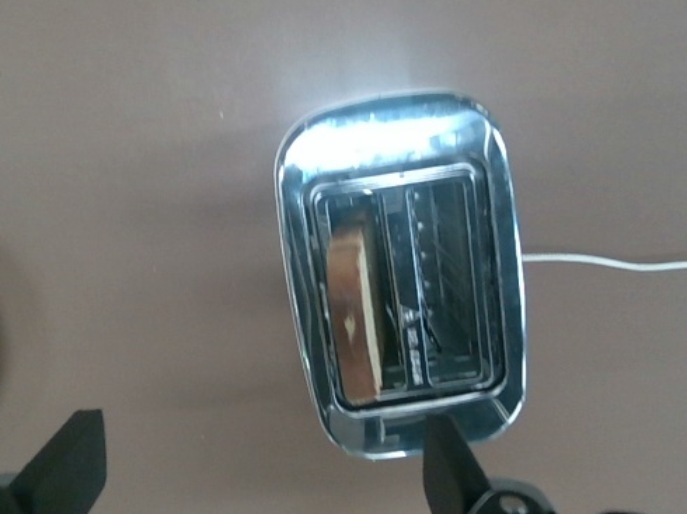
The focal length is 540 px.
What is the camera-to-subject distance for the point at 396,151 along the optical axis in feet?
1.13

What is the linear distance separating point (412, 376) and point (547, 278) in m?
0.25

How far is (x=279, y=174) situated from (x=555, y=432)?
443mm

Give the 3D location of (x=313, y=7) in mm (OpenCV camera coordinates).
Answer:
(-28, -231, 490)

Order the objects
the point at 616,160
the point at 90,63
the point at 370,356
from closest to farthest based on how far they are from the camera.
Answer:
the point at 370,356
the point at 90,63
the point at 616,160

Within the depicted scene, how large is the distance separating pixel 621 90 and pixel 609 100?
0.01m

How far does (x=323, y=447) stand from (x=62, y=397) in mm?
285

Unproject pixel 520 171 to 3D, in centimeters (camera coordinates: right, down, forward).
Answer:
(17.2, -8.4, 53.7)

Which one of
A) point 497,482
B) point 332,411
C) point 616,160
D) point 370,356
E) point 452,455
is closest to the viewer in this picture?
point 452,455

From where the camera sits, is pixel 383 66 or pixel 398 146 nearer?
pixel 398 146

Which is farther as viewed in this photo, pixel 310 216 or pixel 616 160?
pixel 616 160

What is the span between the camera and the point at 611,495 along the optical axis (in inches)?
24.73

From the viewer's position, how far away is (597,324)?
57.9 cm

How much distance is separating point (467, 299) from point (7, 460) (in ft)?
1.75

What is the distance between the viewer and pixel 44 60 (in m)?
0.48

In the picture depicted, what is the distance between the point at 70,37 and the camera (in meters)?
0.48

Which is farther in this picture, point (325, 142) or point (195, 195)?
point (195, 195)

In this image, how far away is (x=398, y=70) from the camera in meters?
0.51

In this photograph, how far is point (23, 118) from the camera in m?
0.50

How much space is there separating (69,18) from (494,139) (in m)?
0.40

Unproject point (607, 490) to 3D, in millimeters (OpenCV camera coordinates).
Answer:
(289, 257, 627)

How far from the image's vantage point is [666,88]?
527 mm

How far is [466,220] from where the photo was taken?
36.5 centimetres
